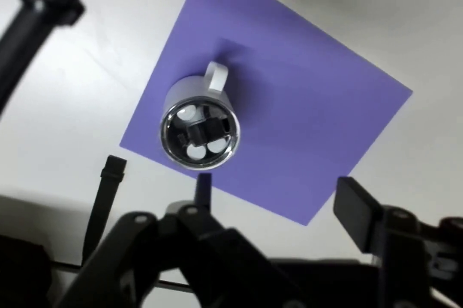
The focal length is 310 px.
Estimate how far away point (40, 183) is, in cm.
45.0
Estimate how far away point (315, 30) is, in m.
0.39
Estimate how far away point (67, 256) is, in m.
0.52
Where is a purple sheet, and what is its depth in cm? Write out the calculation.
Location: (302, 119)
Edge pixels: (161, 56), (366, 150)
Size in pixels = √((366 - 161)² + (150 - 56)²) = 226 px
True size ≈ 32.5 cm
Depth = focal length × true size / size in pixels = 310 × 32.5 / 226 = 44.6 cm
